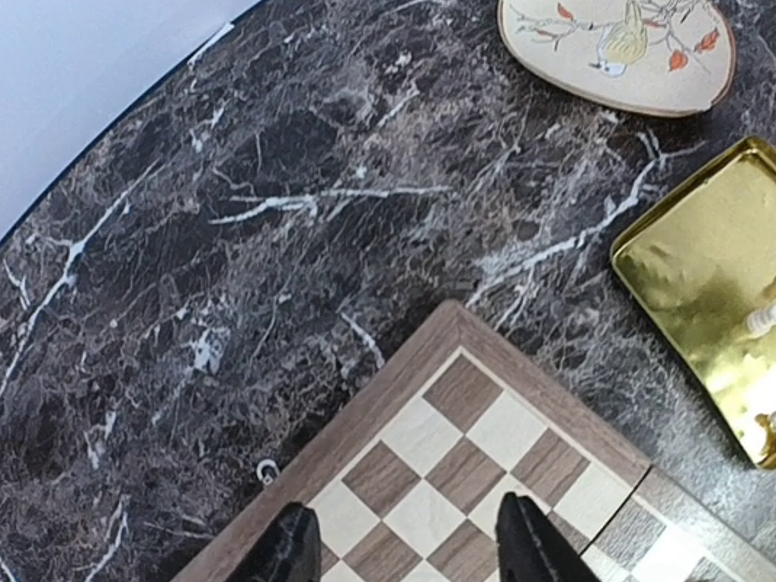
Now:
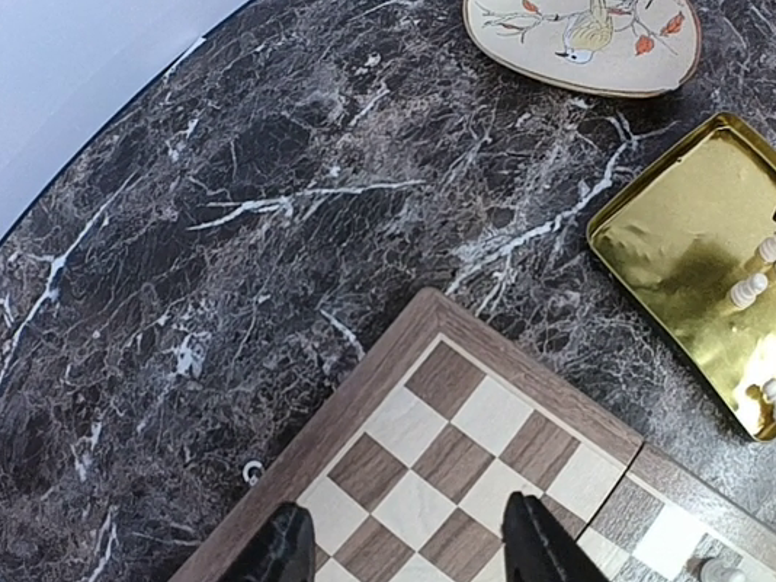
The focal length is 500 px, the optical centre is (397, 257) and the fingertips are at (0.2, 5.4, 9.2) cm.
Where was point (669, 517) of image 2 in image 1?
[669, 540]
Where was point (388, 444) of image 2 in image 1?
[403, 453]
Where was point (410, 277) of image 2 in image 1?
[432, 285]
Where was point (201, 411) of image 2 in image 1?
[217, 407]
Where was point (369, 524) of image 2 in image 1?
[380, 530]
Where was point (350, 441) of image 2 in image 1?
[366, 448]
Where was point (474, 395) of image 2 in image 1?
[490, 409]
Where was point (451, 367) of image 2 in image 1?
[469, 381]
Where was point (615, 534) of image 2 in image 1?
[617, 553]
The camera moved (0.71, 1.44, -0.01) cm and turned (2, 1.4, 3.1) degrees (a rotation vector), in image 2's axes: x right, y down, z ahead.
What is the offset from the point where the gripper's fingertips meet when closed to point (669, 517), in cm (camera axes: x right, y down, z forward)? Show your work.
In image 1: (669, 540)
Lens distortion: too large to triangulate
Depth ≈ 19.9 cm
Right of the camera ≈ 13.5 cm
Down from the camera ≈ 12.9 cm
Offset = (right, down, depth) - fingertips = (13.5, 12.9, 19.9) - (0.2, 5.4, 9.2) = (13.3, 7.5, 10.7) cm
Is that point where the fingertips would close? no
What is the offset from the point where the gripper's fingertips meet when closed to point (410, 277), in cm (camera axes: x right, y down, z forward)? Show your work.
In image 1: (432, 285)
Lens distortion: small
Without the rotation = (432, 285) rotated by (-2, -1.4, -3.1) degrees = (422, 301)
Disparity in y = 301 - 277 = 24 px
Pixels from centre = 301 - 257 = 44 px
Depth = (focal length * move down - pixels from centre * move ahead) / disparity = (500 * 1.44 - 44 * (-0.01)) / 24 = (720 - (-0.44)) / 24 = 720.44 / 24 = 30.0 cm
Right of the camera = (x - centre x) * depth / focal length = (410 - 397) * 30.0 / 500 = 0.8 cm
Down from the camera = (y - centre y) * depth / focal length = (277 - 257) * 30.0 / 500 = 1.2 cm
Offset = (right, down, depth) - fingertips = (0.8, 1.2, 30.0) - (0.2, 5.4, 9.2) = (0.6, -4.2, 20.8) cm
Is that point where the fingertips would close? no
